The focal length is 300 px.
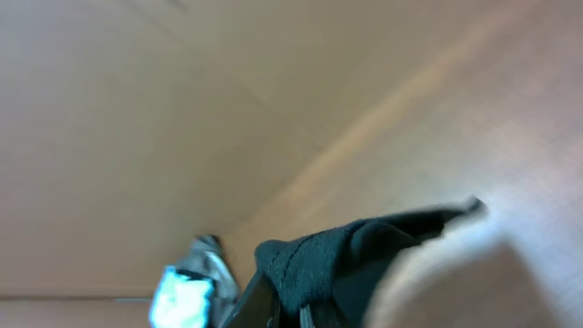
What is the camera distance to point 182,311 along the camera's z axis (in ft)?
2.629

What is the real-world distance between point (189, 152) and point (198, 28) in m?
0.293

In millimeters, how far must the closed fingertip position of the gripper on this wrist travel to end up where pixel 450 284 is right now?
536

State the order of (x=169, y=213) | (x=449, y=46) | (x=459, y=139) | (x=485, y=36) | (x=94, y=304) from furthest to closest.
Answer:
(x=94, y=304), (x=169, y=213), (x=449, y=46), (x=485, y=36), (x=459, y=139)

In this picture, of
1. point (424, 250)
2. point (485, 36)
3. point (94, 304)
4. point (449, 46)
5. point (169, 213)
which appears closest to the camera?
point (424, 250)

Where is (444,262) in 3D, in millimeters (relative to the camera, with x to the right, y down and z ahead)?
(283, 182, 535)

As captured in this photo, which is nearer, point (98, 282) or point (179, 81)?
point (179, 81)

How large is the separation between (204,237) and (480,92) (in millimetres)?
852

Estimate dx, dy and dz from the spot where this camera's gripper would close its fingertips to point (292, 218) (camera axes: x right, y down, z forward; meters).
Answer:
(0.011, 0.121, 0.740)

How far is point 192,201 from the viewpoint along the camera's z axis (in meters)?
0.829

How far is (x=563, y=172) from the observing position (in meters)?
0.476

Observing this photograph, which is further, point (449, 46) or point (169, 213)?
point (169, 213)

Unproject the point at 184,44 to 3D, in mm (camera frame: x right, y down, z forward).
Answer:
(-197, -223, 554)

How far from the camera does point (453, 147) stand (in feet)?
2.015

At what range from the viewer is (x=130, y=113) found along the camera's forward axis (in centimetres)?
60.7

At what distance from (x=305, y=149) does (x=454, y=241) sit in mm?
431

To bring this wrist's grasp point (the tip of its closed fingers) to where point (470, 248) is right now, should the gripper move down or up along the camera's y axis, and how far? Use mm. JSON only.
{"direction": "down", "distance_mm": 116}

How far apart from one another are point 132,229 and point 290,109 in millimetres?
556

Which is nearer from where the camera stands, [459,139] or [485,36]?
[459,139]

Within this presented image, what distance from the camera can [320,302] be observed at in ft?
0.206

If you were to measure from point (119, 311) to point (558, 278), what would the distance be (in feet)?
4.025

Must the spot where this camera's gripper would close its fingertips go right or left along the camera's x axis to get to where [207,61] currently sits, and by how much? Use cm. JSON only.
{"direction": "left", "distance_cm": 16.3}

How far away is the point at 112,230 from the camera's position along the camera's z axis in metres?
0.807

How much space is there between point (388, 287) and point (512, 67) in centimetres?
51.5

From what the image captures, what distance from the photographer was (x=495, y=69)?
0.625m

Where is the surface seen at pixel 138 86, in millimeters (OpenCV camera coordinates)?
(-296, -150, 576)

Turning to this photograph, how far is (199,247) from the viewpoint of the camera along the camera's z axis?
3.052ft
